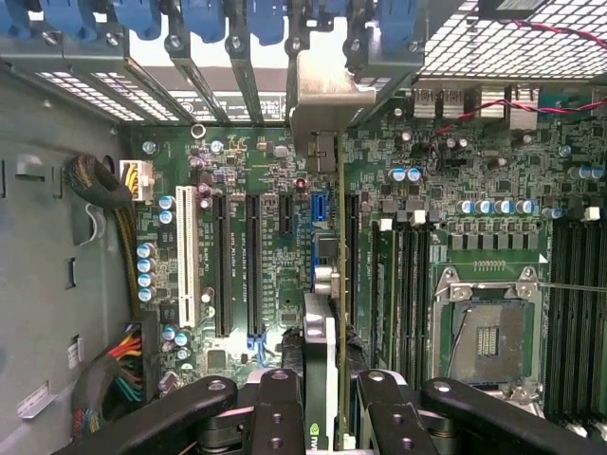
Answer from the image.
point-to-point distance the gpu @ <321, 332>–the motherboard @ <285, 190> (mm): 126
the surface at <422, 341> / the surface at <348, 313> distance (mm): 54
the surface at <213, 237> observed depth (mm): 236
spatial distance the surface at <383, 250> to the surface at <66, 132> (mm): 184
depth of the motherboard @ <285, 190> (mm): 239
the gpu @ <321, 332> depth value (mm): 131
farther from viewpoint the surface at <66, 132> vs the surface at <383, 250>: surface at <383, 250>
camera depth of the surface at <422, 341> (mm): 249
